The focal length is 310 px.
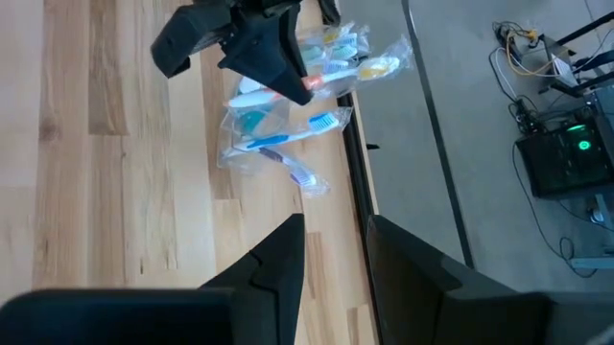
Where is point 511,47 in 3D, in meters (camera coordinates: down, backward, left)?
(-1.225, -2.992, -1.991)

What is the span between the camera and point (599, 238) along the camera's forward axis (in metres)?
2.812

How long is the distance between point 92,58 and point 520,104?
3207mm

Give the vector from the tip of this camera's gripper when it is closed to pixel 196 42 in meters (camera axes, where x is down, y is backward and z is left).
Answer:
(-0.098, -0.078, 0.077)

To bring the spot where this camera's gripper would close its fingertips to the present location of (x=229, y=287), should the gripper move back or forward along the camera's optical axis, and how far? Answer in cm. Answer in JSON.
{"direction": "back", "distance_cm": 5.0}

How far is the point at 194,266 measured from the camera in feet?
1.220

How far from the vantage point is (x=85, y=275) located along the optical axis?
321mm

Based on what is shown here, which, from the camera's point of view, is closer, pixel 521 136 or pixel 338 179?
pixel 338 179

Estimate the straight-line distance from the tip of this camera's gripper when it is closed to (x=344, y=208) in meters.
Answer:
0.393

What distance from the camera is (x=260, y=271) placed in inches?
2.58

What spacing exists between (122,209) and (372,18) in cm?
218.6

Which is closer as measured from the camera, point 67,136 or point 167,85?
point 67,136

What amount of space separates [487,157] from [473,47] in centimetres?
102.4

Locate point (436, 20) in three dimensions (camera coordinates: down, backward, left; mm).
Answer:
(-1241, -2505, -1056)

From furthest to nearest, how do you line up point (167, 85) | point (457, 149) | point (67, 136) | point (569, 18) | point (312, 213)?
point (569, 18), point (457, 149), point (312, 213), point (167, 85), point (67, 136)

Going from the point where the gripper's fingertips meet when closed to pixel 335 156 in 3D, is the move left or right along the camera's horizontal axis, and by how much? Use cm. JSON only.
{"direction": "right", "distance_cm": 3.6}

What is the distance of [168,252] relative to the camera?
1.191ft

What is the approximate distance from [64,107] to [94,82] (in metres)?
0.045

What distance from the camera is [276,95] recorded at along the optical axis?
37.8cm

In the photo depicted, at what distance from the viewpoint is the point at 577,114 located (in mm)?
2475

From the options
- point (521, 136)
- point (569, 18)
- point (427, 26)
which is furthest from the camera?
point (569, 18)

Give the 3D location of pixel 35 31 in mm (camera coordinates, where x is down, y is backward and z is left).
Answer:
(-164, -356, 312)

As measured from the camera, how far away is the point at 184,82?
1.391ft

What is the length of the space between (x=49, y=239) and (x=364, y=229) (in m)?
0.398

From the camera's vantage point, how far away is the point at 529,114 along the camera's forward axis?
106.30 inches

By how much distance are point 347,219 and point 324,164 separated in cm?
9.6

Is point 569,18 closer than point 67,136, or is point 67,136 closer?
point 67,136
